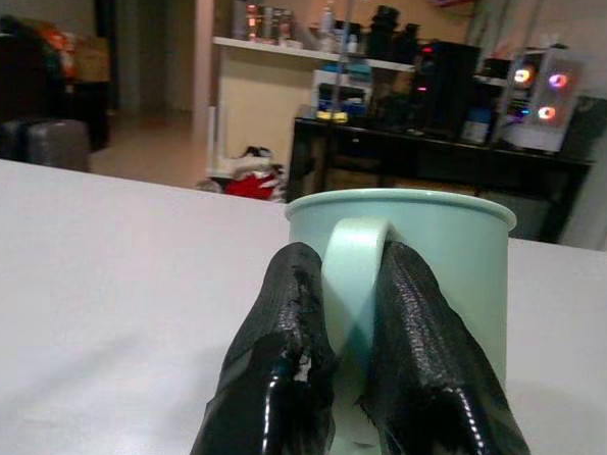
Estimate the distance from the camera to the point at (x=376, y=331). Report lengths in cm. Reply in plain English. It's roughly 7.6 cm from the lens.
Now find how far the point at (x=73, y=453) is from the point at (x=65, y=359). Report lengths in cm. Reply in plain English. Looks like 8.5 cm.
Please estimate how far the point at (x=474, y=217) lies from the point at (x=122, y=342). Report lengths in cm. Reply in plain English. roughly 29.6 cm
